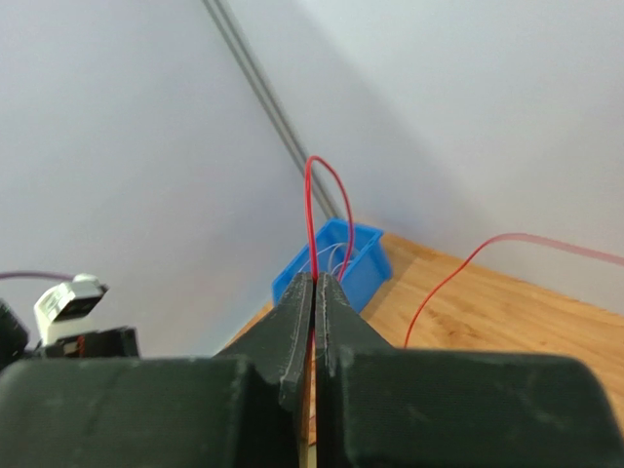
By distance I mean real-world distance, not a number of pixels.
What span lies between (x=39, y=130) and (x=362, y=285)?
646mm

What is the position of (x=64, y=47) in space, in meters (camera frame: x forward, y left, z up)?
(0.702, 0.417, 0.315)

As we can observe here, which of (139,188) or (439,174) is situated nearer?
(439,174)

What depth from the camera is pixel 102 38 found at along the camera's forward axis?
2.394ft

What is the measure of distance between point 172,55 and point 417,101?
1.598 ft

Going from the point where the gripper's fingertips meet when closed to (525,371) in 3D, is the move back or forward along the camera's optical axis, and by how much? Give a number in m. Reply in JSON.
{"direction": "back", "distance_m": 0.117}

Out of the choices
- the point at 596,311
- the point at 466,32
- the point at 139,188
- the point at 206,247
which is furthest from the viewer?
the point at 206,247

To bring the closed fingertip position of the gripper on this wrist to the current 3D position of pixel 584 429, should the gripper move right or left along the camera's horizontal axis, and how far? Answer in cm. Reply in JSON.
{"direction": "right", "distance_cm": 2.0}

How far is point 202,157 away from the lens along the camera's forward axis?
892 mm

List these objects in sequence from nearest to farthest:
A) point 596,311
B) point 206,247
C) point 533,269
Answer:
point 596,311
point 533,269
point 206,247

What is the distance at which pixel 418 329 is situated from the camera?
30.48 inches

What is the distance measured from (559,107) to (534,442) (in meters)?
0.53

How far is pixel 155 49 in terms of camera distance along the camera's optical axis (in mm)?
783

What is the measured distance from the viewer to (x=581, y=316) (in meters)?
0.65

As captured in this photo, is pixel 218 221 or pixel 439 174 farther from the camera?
pixel 218 221

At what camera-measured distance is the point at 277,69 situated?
2.735 ft

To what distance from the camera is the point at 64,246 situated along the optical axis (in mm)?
779

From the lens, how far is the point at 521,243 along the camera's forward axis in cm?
67.8

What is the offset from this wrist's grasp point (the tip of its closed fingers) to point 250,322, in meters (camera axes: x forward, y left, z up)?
(0.896, 0.153, -0.203)

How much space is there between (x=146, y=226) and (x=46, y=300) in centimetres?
43.0

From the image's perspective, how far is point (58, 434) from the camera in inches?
1.21

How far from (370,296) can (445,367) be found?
856mm

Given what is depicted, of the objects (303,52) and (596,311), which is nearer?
(596,311)

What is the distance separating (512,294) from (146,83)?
77.5 centimetres

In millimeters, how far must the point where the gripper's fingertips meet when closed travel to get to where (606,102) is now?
438

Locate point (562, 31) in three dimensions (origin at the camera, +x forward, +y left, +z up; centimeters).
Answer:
(40.8, -24.7, 20.0)

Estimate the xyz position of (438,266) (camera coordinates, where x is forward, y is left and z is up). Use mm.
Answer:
(860, -259, -67)
